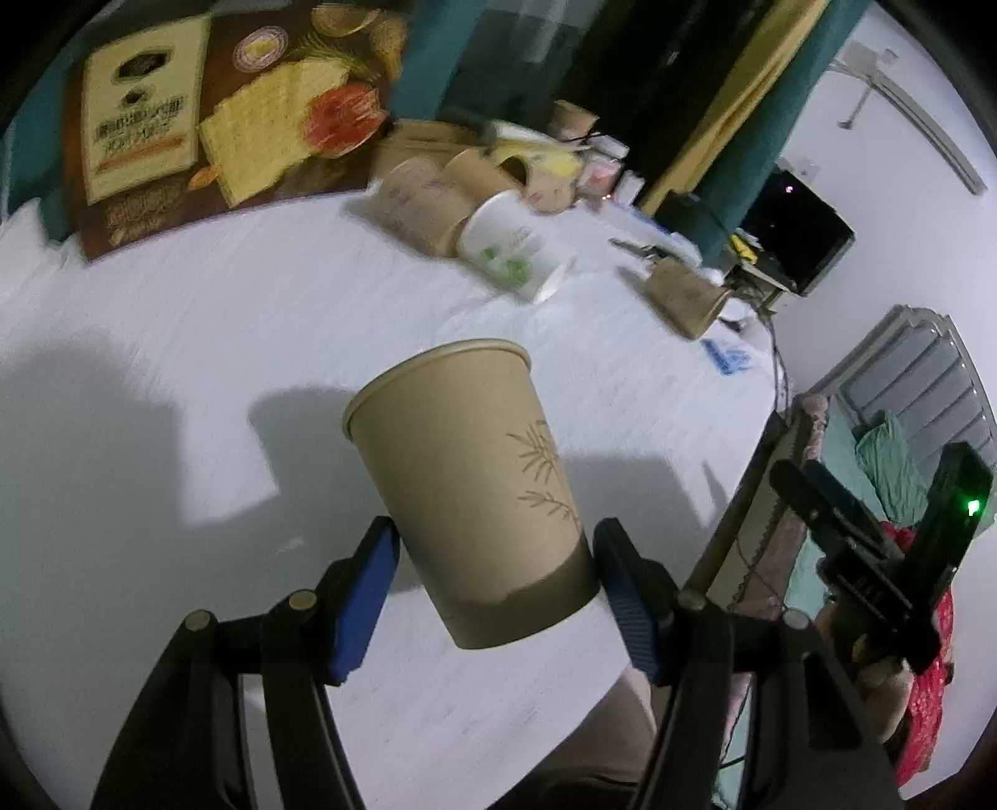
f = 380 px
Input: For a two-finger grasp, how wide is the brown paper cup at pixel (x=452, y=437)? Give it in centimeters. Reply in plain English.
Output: Looks like 5.1 cm.
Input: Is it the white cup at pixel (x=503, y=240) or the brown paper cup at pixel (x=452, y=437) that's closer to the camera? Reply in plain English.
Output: The brown paper cup is closest.
